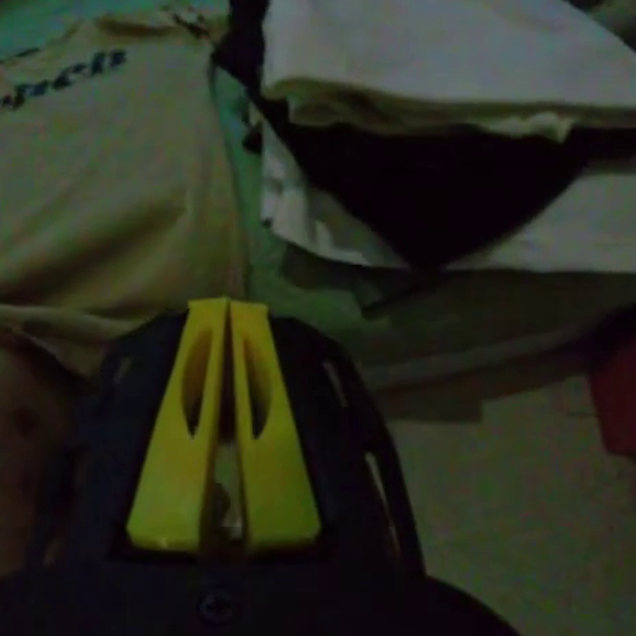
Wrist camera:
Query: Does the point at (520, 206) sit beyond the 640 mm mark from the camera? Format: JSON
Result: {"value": false}
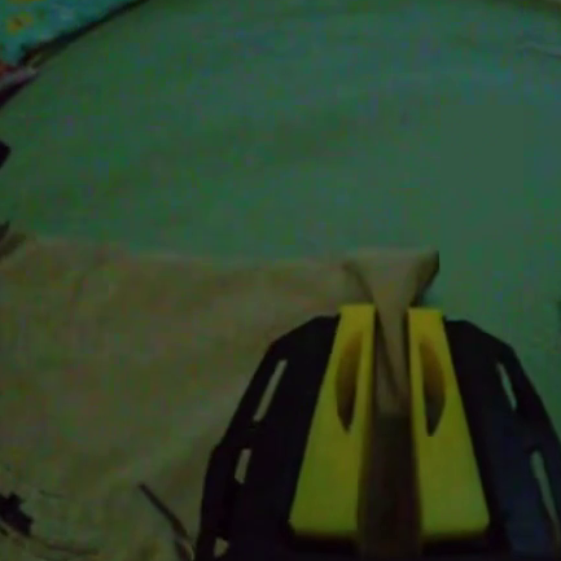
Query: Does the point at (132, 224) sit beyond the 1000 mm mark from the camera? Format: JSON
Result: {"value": false}
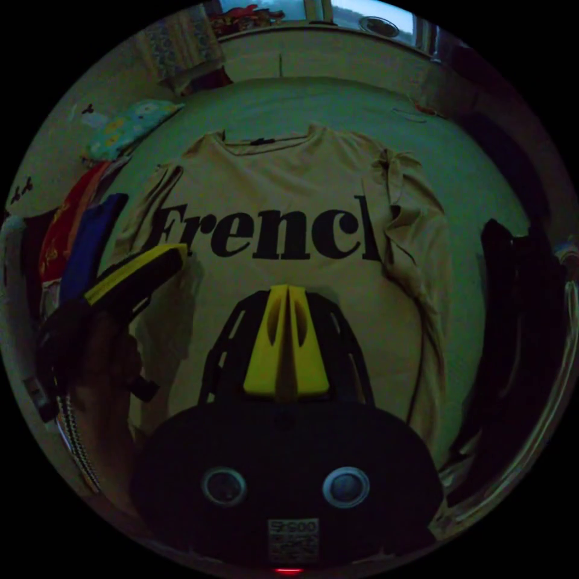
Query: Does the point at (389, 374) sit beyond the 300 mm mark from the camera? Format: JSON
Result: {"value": false}
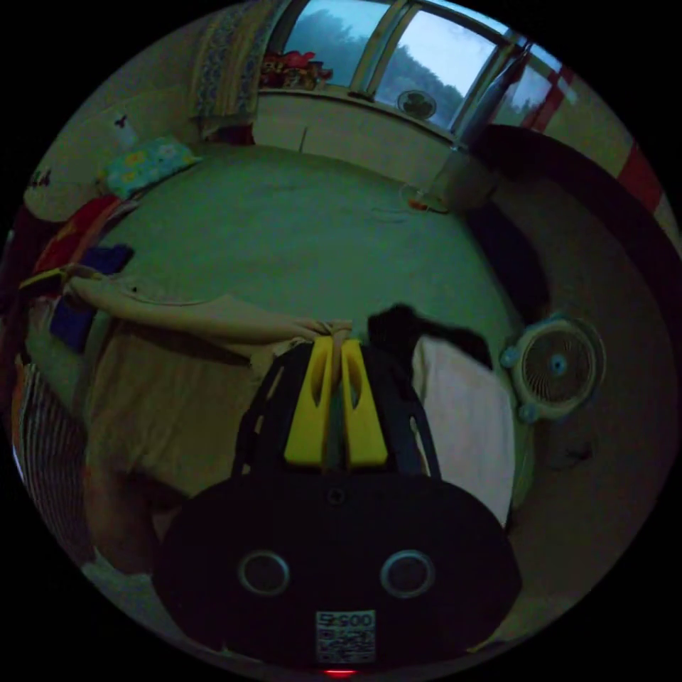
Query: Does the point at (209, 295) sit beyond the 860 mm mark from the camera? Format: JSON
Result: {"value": false}
